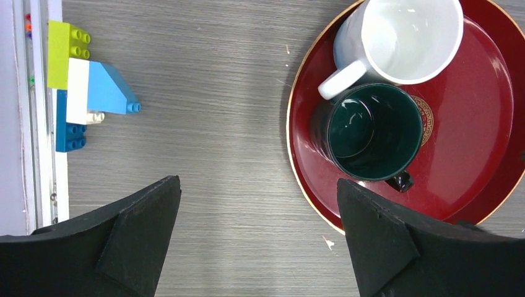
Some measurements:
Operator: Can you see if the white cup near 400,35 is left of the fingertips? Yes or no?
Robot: No.
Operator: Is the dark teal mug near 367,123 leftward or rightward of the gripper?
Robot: Right.
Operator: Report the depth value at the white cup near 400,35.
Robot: 29.1 centimeters.
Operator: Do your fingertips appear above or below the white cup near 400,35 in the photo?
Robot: Below.
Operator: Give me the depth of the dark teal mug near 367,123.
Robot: 31.0 centimeters.
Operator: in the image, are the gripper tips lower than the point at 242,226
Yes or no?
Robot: No.
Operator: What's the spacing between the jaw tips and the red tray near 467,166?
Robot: 32.7 centimeters.
